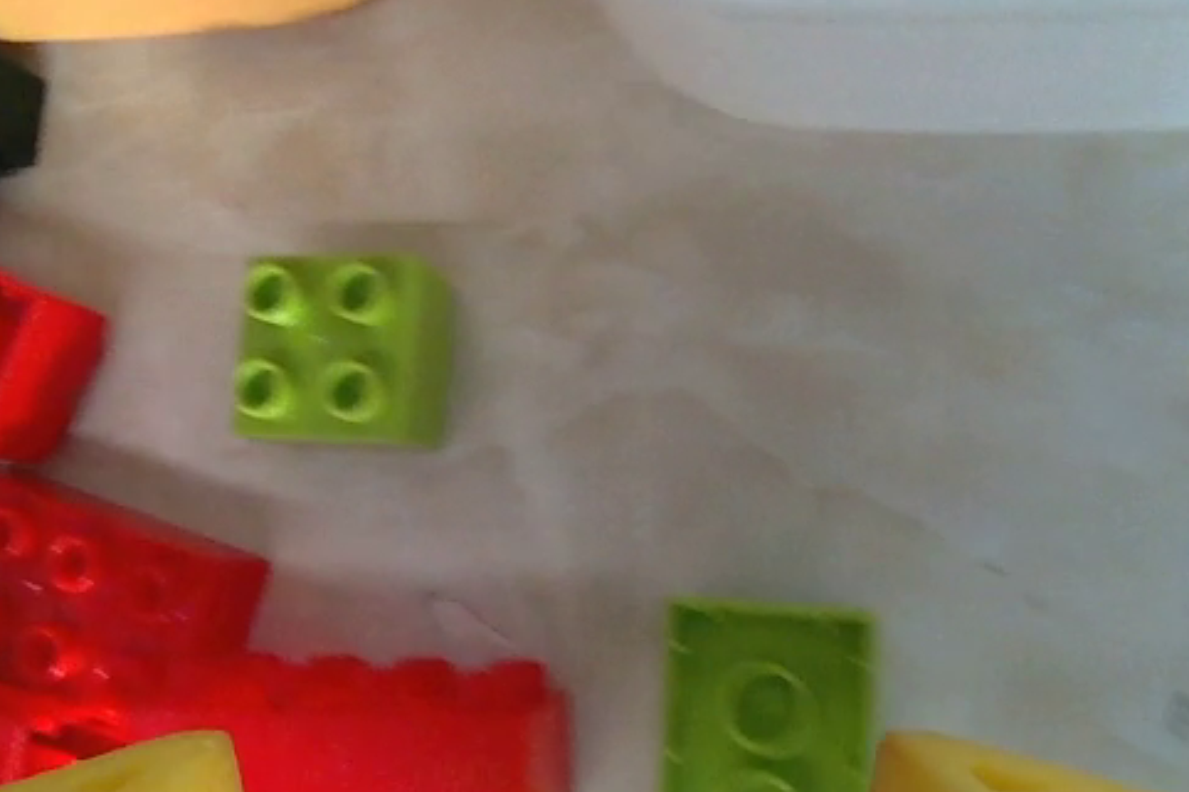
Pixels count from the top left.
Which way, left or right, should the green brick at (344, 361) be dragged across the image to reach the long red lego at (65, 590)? Left
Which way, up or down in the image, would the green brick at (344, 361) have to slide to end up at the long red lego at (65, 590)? Down
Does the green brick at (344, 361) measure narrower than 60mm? Yes
